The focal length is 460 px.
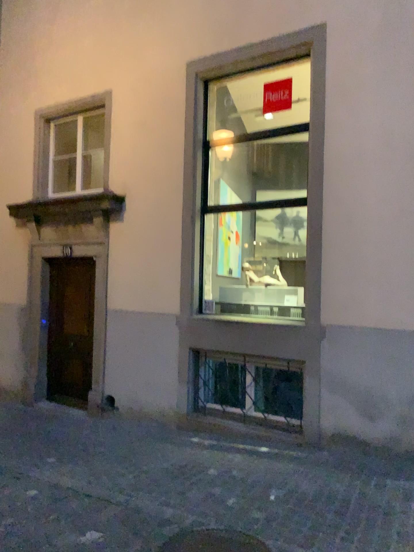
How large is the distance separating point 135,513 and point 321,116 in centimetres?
403

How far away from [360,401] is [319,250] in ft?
5.13

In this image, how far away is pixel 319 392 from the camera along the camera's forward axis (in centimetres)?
475

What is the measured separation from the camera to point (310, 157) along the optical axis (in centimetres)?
484

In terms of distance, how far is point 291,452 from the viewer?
439cm

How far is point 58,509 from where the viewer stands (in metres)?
3.42

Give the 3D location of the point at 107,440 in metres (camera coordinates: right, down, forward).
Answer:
(-1.06, 1.84, 4.95)

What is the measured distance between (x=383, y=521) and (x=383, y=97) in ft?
12.1

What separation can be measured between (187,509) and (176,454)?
3.56 feet

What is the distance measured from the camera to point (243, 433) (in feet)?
16.4

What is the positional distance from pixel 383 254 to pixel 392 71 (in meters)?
1.76

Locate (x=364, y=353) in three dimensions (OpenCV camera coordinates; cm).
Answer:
(155, 82, 450)

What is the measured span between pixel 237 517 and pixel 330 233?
9.29 ft

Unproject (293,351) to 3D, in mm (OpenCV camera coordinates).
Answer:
(940, 880, 4941)

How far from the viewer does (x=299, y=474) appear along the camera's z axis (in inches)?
153

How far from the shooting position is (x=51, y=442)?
16.2ft

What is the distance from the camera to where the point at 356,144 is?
15.2 ft

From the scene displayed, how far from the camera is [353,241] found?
15.1ft
